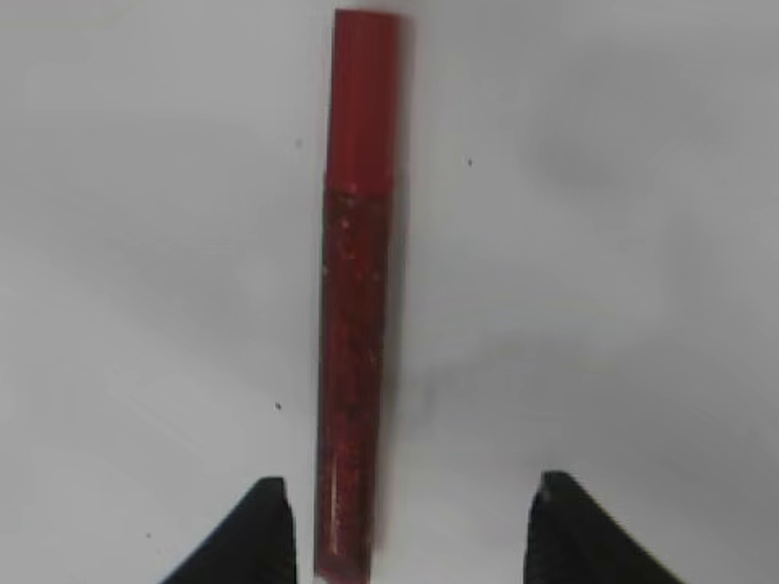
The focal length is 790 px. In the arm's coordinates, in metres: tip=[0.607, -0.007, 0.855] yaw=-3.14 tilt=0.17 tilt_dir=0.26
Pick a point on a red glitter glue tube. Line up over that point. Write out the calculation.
Red glitter glue tube: pixel (350, 298)
Going straight down, the gripper lands at: (445, 320)
Gap right in the image ≈ -0.018 m
Gap up in the image ≈ 0.010 m
Image right, in the arm's axes = (cos(yaw), sin(yaw)) = (cos(-3.14), sin(-3.14)) = (-1.000, -0.002)
Image up, in the arm's axes = (-sin(yaw), cos(yaw)) = (0.002, -1.000)
Move = gap right × image right + gap up × image up = -0.018 × (-1.000, -0.002) + 0.010 × (0.002, -1.000) = (0.018, -0.010) m
Goal = tip + move = (0.607, -0.007) + (0.018, -0.010) = (0.625, -0.017) m
Distance to move = √(0.018² + (-0.010)²) = 0.021 m
Lined up before the move (within 0.02 m)? 0.021 ≥ 0.02, so no
